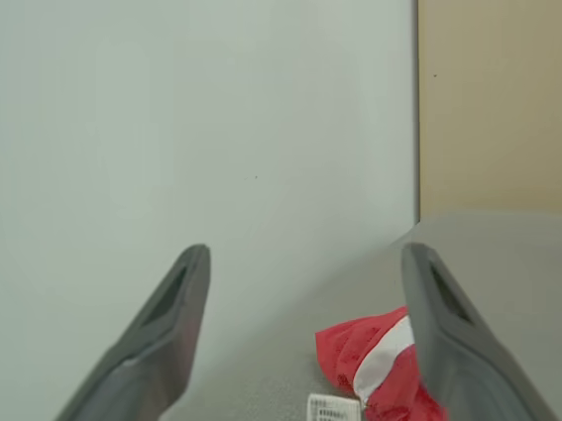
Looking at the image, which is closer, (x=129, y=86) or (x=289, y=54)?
(x=129, y=86)

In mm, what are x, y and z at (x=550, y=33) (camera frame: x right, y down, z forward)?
(617, -406, 1104)

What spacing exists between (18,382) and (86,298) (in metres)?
0.116

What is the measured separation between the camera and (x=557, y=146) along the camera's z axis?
1140mm

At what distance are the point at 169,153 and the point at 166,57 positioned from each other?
0.126 metres

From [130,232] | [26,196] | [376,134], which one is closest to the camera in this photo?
[26,196]

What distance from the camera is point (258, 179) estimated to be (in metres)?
0.862

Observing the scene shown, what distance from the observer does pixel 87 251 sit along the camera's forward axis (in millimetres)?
577

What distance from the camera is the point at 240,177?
0.818 metres

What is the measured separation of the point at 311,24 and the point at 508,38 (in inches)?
19.37

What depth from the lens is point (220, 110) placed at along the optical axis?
777 mm

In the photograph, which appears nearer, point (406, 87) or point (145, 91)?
point (145, 91)

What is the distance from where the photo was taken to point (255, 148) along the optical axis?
85.7 centimetres

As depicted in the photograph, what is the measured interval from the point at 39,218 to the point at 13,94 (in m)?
0.127

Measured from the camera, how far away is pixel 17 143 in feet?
1.649

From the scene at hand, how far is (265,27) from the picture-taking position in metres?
0.861

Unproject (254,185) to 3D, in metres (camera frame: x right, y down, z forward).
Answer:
(-0.046, -0.041, 0.850)

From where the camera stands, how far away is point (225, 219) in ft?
2.598

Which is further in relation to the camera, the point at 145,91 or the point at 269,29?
the point at 269,29

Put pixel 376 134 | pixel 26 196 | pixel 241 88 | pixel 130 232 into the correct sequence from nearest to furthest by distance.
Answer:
pixel 26 196, pixel 130 232, pixel 241 88, pixel 376 134

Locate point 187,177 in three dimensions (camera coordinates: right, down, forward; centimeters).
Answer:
(-13.5, -4.6, 72.1)

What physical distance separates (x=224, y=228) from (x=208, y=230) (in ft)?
0.131

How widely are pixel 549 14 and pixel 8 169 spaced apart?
1.143 metres
